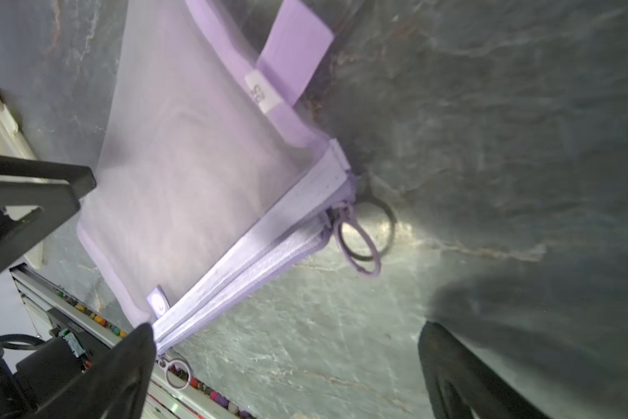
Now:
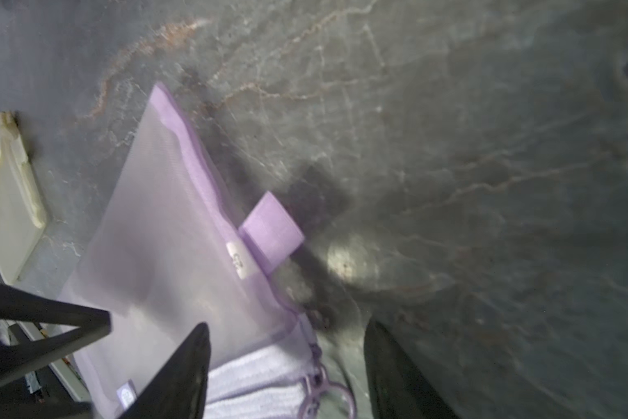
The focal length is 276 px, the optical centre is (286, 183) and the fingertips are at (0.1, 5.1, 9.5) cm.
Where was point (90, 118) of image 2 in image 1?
[54, 47]
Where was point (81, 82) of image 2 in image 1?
[38, 14]
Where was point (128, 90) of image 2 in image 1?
out of view
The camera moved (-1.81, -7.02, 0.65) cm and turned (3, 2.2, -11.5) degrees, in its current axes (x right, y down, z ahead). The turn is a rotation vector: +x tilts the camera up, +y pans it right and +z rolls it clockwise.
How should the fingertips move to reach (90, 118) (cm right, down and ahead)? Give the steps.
Match in image 1: (54, 47)
Lens distortion: small
With the camera's turn undone = (54, 47) rotated by (-3, -2.2, 11.5) degrees = (73, 16)
Shift in y = 16 - 118 = -102 px
Pixels from centre = 16 - 183 = -167 px
Depth = (focal length * move down - pixels from centre * move ahead) / shift = (276 * (-7.02) - (-167) * 0.65) / (-102) = (-1937.52 - (-108.55)) / (-102) = -1828.97 / (-102) = 17.9 cm
Right of the camera ~ -12.7 cm
Down from the camera ~ -3.9 cm
Offset = (right, down, depth) - fingertips = (-12.7, -3.9, 17.9) - (0.1, 5.1, 9.5) = (-12.8, -9.0, 8.4) cm
Between the fingers? no
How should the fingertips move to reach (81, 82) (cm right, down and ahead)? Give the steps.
Match in image 1: (38, 14)
Lens distortion: small
With the camera's turn undone = (38, 14) rotated by (-3, -2.2, 11.5) degrees = (65, -18)
Shift in y = -18 - 82 = -100 px
Pixels from centre = -18 - 183 = -201 px
Depth = (focal length * move down - pixels from centre * move ahead) / shift = (276 * (-7.02) - (-201) * 0.65) / (-100) = (-1937.52 - (-130.65)) / (-100) = -1806.87 / (-100) = 18.1 cm
Right of the camera ~ -13.4 cm
Down from the camera ~ -6.2 cm
Offset = (right, down, depth) - fingertips = (-13.4, -6.2, 18.1) - (0.1, 5.1, 9.5) = (-13.5, -11.3, 8.6) cm
Between the fingers? no
